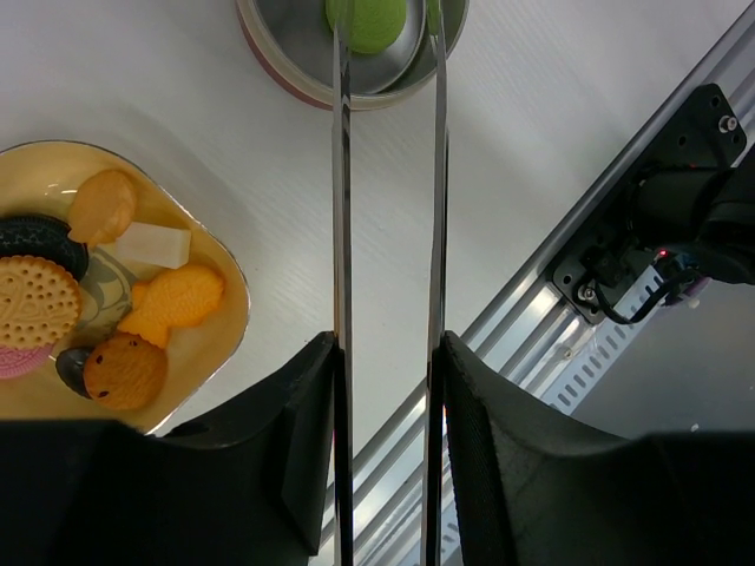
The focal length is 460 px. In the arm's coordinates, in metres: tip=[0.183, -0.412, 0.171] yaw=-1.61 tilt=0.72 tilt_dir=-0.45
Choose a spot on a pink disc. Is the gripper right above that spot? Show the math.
Pink disc: at (17, 362)
Where the gripper would land: (309, 264)
Gap right in the picture ≈ -0.159 m
Gap up in the picture ≈ -0.038 m
Picture right, in the arm's axes = (cos(yaw), sin(yaw)) = (cos(-1.61), sin(-1.61)) = (-0.039, -0.999)
Picture up, in the arm's axes = (-sin(yaw), cos(yaw)) = (0.999, -0.039)
Move = gap right · picture right + gap up · picture up = -0.159 · (-0.039, -0.999) + (-0.038) · (0.999, -0.039) = (-0.032, 0.160) m
Target = tip + move = (0.183, -0.412) + (-0.032, 0.160) = (0.151, -0.252) m
Distance to move = √((-0.032)² + 0.160²) = 0.163 m
Lined up (within 0.02 m)? 0.163 ≥ 0.02, so no
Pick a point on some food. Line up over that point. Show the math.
Food: at (103, 209)
Where the gripper would land: (309, 264)
Gap right in the picture ≈ -0.105 m
Gap up in the picture ≈ 0.040 m
Picture right, in the arm's axes = (cos(yaw), sin(yaw)) = (cos(-1.61), sin(-1.61)) = (-0.039, -0.999)
Picture up, in the arm's axes = (-sin(yaw), cos(yaw)) = (0.999, -0.039)
Move = gap right · picture right + gap up · picture up = -0.105 · (-0.039, -0.999) + 0.040 · (0.999, -0.039) = (0.044, 0.103) m
Target = tip + move = (0.183, -0.412) + (0.044, 0.103) = (0.227, -0.309) m
Distance to move = √(0.044² + 0.103²) = 0.112 m
Already lined up (within 0.02 m)? 0.112 ≥ 0.02, so no
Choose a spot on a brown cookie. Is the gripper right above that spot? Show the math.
Brown cookie: at (126, 368)
Where the gripper would land: (309, 264)
Gap right in the picture ≈ -0.107 m
Gap up in the picture ≈ -0.048 m
Picture right, in the arm's axes = (cos(yaw), sin(yaw)) = (cos(-1.61), sin(-1.61)) = (-0.039, -0.999)
Picture up, in the arm's axes = (-sin(yaw), cos(yaw)) = (0.999, -0.039)
Move = gap right · picture right + gap up · picture up = -0.107 · (-0.039, -0.999) + (-0.048) · (0.999, -0.039) = (-0.044, 0.109) m
Target = tip + move = (0.183, -0.412) + (-0.044, 0.109) = (0.139, -0.303) m
Distance to move = √((-0.044)² + 0.109²) = 0.118 m
Lined up (within 0.02 m)? 0.118 ≥ 0.02, so no
